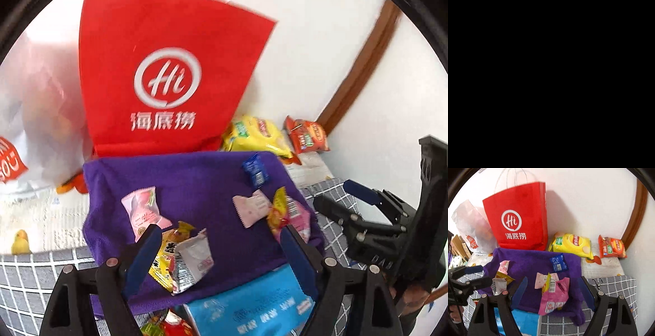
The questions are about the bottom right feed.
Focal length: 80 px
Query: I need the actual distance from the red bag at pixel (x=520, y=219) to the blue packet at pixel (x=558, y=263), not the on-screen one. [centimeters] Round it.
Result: About 19 cm.
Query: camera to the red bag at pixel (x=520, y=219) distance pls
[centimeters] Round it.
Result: It's about 22 cm away.
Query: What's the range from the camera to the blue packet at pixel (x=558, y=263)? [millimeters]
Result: I'd estimate 273 mm.
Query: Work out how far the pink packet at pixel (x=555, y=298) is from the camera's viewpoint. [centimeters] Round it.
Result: Roughly 16 cm.
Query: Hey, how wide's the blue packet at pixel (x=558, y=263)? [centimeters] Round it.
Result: Maybe 4 cm.
